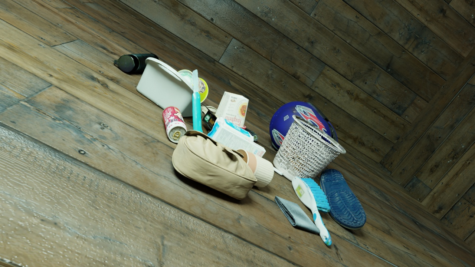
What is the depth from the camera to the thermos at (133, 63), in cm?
127.3
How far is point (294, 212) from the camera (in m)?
0.919
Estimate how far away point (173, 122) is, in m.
0.904
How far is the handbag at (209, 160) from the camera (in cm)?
79.4
